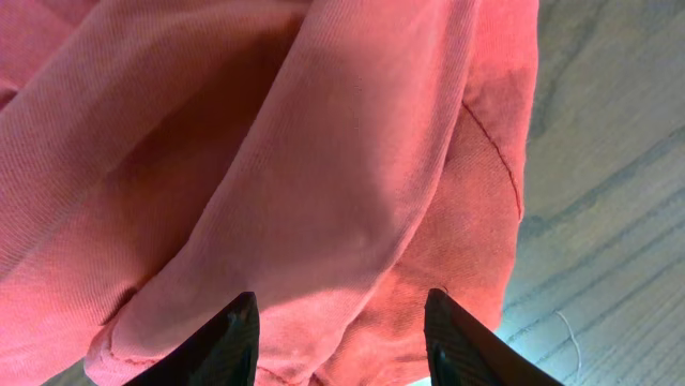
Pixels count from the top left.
Going straight from the surface at (550, 103) to the surface at (594, 99) covers 19mm.
Looking through the camera, the surface at (556, 131) is about 144mm away.
The range from the camera to the surface at (680, 207) is 152mm.
The surface at (288, 106) is at a depth of 110mm.
The depth gap between the surface at (411, 117) and the farther surface at (594, 99) is 21mm.
In this image, the depth of the surface at (550, 103) is roughly 142mm.
The surface at (394, 146) is at a depth of 122mm.
